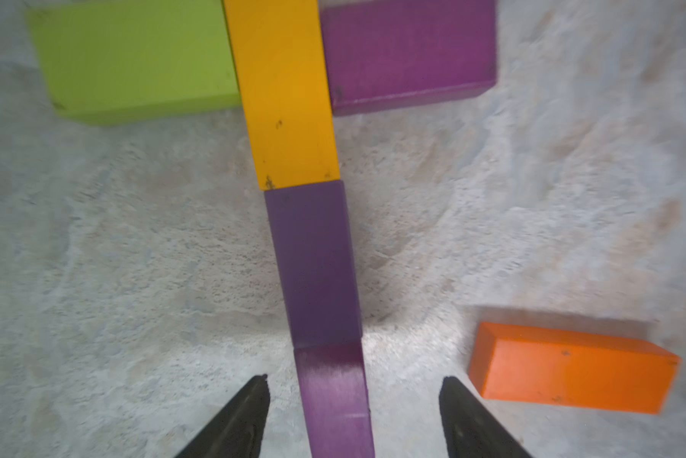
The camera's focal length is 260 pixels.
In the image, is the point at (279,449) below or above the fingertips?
In the image, the point at (279,449) is below the fingertips.
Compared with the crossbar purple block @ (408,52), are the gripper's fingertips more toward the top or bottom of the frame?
The gripper's fingertips are nearer the bottom of the frame than the crossbar purple block @ (408,52).
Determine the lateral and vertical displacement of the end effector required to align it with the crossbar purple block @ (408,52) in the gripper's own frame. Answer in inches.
It's 0.7 inches to the right and 4.0 inches up in the gripper's frame.
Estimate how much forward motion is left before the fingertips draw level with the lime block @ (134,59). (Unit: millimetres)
That'd be 35 millimetres.
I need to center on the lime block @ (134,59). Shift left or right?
Confirmed: left.
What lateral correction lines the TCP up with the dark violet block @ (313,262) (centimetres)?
From here, 1.6 centimetres to the left.
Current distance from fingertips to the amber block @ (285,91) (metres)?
Roughly 0.100 metres.
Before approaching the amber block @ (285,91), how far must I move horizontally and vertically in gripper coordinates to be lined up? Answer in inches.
To line the gripper up with the amber block @ (285,91) in its own frame, it should move 0.9 inches to the left and 3.6 inches up.
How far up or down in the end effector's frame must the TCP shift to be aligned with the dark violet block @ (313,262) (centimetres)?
The up/down offset of the dark violet block @ (313,262) from the tool axis, in the gripper's frame, is 3.8 centimetres up.
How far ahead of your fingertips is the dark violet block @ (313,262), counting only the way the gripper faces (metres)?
0.020 metres more.
